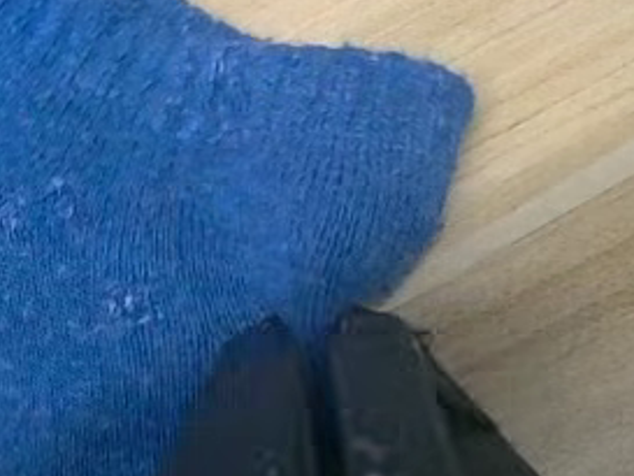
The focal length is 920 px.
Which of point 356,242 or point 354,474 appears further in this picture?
point 356,242

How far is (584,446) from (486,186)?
1.39 inches

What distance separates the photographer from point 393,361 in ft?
0.269

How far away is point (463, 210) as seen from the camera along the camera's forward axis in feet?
0.397

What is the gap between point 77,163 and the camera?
11.6cm

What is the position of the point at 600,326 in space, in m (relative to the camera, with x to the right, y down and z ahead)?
(0.035, 0.011, 0.114)

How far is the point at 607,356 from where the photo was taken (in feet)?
0.369

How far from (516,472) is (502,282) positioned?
47mm

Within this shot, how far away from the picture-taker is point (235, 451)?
72 millimetres

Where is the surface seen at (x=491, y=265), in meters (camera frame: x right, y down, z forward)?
(0.022, 0.004, 0.118)

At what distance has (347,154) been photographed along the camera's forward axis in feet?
0.361

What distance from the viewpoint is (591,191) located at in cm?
12.0

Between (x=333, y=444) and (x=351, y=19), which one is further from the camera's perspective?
(x=351, y=19)

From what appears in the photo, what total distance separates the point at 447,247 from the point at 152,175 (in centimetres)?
3.9

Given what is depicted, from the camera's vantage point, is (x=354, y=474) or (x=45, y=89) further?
(x=45, y=89)

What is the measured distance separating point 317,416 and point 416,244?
3.1 cm

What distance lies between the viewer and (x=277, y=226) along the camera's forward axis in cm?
10.7

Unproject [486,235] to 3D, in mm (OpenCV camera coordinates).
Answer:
(22, 0, 120)

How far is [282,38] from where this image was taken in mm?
136

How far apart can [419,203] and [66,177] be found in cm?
4.5
